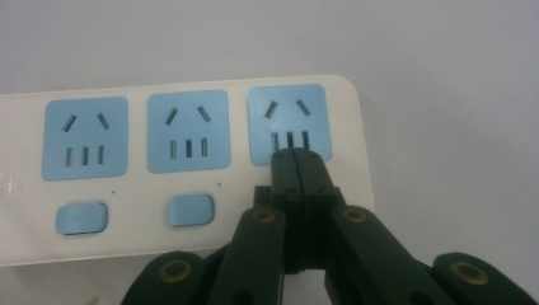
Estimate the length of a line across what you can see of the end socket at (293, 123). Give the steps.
True span ≈ 3.5 cm
Endpoints: (248, 126), (329, 121)
Span in pixels = √((329 − 248)² + (126 − 121)²) = 81 px
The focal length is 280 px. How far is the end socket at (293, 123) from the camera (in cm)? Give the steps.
Distance from the camera = focal length × true span ÷ span in pixels = 280 × 3.5 ÷ 81 = 12.1 cm
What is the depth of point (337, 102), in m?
0.12
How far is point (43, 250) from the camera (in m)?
0.10
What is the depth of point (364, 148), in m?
0.12
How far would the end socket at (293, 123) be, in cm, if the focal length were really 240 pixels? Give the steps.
Distance from the camera = focal length × true span ÷ span in pixels = 240 × 3.5 ÷ 81 = 10.4 cm
